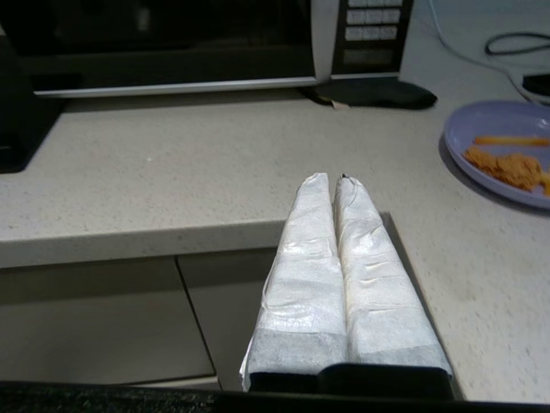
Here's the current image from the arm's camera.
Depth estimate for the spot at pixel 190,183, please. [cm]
Maybe 41.0 centimetres.

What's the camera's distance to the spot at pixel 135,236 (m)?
Approximately 0.357 metres.

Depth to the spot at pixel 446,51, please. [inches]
That's 24.0 inches.

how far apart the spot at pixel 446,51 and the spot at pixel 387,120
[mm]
About 254 millimetres.

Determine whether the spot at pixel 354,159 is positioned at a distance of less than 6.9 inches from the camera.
no

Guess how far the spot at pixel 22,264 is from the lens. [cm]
Around 36.5 centimetres.

